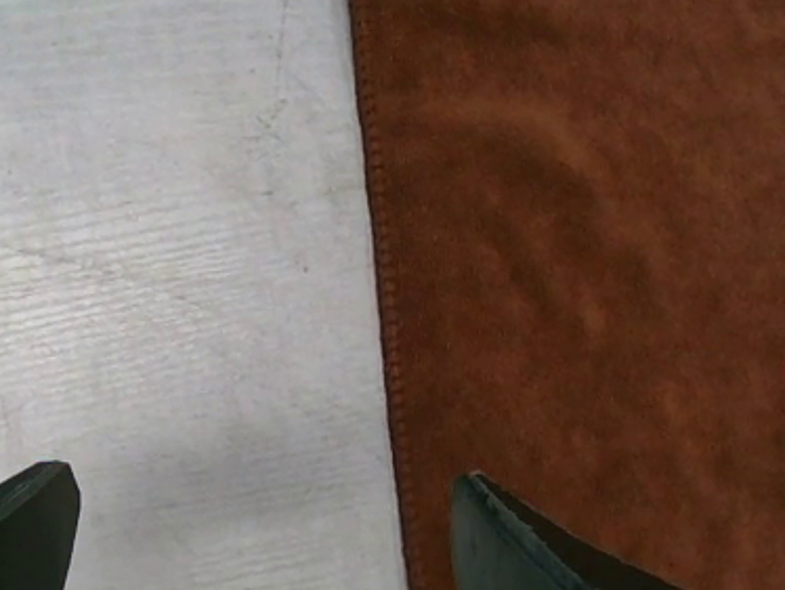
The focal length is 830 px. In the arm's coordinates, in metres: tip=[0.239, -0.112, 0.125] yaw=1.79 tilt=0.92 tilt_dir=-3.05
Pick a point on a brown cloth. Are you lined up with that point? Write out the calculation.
Brown cloth: at (662, 110)
Going straight down, the gripper lands at: (218, 457)
Error right in the image ~ 0.148 m
Error up in the image ~ 0.118 m
Image right, in the arm's axes = (cos(yaw), sin(yaw)) = (cos(1.79), sin(1.79)) = (-0.217, 0.976)
Image up, in the arm's axes = (-sin(yaw), cos(yaw)) = (-0.976, -0.217)
Move = error right * image right + error up * image up = 0.148 * (-0.217, 0.976) + 0.118 * (-0.976, -0.217) = (-0.147, 0.119) m
New position = tip + move = (0.239, -0.112) + (-0.147, 0.119) = (0.092, 0.007) m
Distance to move = sqrt((-0.147)**2 + 0.119**2) = 0.189 m
Lined up (within 0.02 m)? 0.189 >= 0.02, so no
